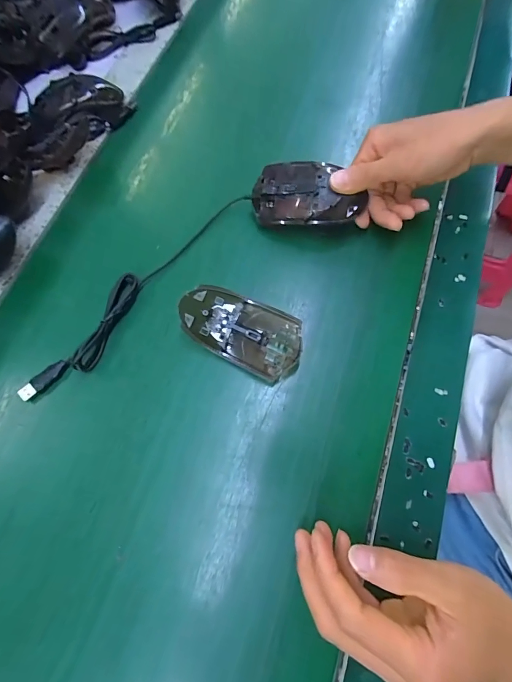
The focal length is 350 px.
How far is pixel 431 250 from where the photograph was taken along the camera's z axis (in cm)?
36.7

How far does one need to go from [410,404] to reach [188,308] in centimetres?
21.4

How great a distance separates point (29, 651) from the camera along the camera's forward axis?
26.6 cm

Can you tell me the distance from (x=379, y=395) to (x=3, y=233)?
0.386m

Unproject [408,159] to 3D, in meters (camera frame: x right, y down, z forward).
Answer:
(0.134, -0.159, 0.309)

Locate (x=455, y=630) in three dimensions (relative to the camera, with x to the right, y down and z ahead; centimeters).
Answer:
(11.1, 16.2, 19.7)

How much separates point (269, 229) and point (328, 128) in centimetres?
17.7

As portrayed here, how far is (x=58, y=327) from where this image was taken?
0.427 m

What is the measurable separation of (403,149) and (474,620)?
13.48 inches

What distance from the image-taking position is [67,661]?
254 millimetres

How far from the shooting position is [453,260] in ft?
1.185

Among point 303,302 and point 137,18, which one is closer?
point 303,302

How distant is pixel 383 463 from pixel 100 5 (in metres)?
0.667

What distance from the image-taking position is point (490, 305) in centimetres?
118.9

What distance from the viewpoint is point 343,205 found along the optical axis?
33.9 centimetres

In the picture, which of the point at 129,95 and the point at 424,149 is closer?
the point at 424,149

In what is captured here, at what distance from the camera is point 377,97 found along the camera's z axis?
0.447 m

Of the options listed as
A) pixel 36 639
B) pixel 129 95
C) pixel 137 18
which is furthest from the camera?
pixel 137 18

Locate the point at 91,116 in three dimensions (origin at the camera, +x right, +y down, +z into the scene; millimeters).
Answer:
(-200, -274, 430)

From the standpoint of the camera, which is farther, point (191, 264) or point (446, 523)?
point (446, 523)

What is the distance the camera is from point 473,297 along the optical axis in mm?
352

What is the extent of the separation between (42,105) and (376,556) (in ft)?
1.897

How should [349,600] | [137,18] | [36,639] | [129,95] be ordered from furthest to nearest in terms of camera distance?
[137,18] → [129,95] → [36,639] → [349,600]
